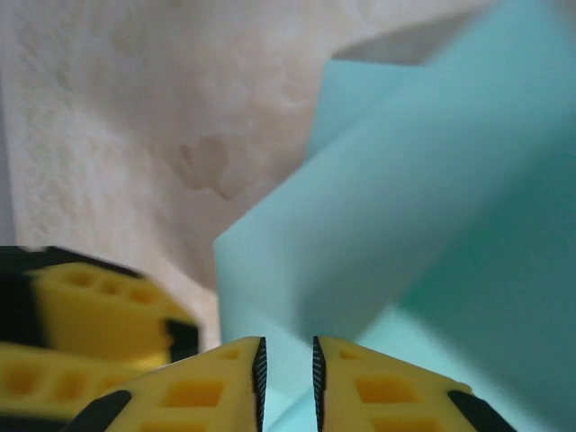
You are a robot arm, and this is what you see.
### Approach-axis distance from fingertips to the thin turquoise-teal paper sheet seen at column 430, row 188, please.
1.8 centimeters ahead.

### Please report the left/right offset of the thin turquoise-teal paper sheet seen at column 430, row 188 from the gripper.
Probably 3.7 centimeters to the right.

